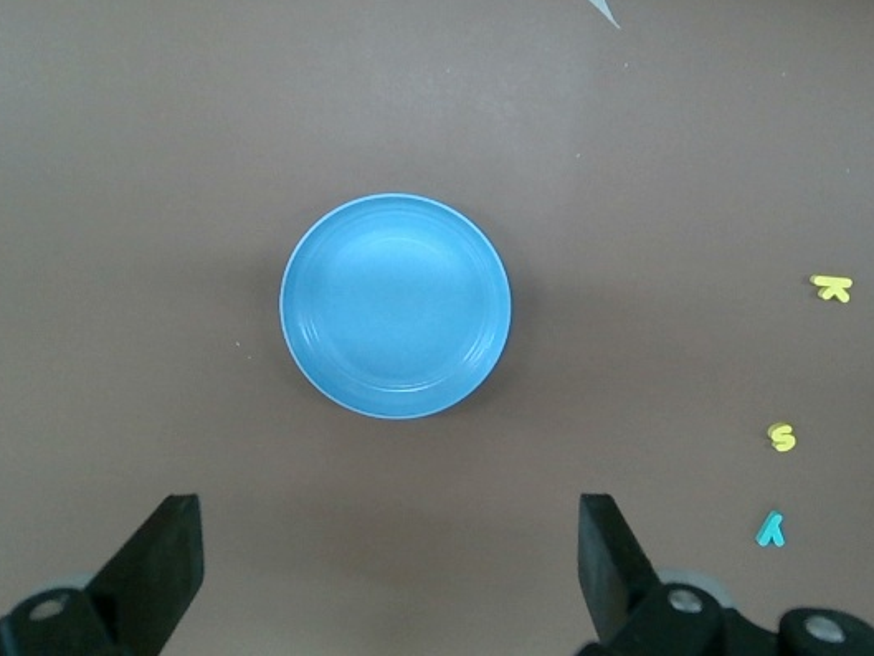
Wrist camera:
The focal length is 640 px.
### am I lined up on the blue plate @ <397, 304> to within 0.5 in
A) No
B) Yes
A)

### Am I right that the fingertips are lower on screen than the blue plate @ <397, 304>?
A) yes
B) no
A)

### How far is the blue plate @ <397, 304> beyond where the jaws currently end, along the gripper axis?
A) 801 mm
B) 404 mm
B)

